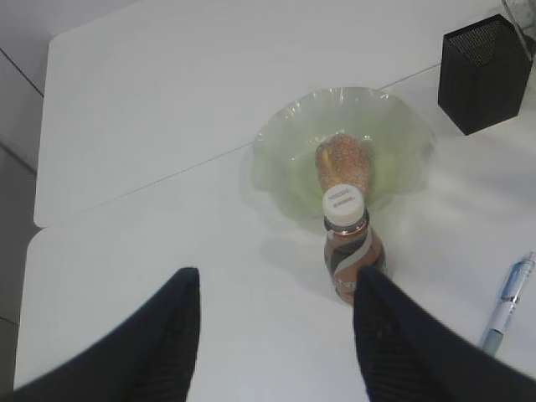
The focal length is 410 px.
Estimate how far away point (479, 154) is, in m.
0.506
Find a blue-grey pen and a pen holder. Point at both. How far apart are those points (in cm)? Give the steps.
Blue-grey pen: at (520, 272), depth ≈ 40.5 cm
Pen holder: at (487, 64), depth ≈ 44.3 cm
Gap across the image ≈ 21.4 cm
Depth gap = 44.3 - 40.5 = 3.8 cm
Total distance = √(gap across the image² + depth gap²) = √(21.4² + 3.8²) = 21.7 cm
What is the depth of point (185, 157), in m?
0.640
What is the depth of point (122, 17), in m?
0.975
